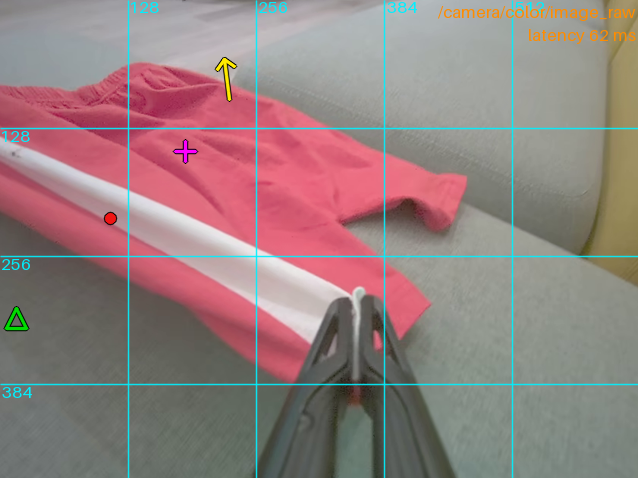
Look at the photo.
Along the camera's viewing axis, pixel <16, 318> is 18.7 centimetres out.
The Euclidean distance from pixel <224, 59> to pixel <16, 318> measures 143.5 centimetres.
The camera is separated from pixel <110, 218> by 16.7 centimetres.
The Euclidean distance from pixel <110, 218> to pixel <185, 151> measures 10.9 centimetres.
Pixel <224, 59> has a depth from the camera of 143.9 centimetres.
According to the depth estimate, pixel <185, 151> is 26.4 centimetres from the camera.
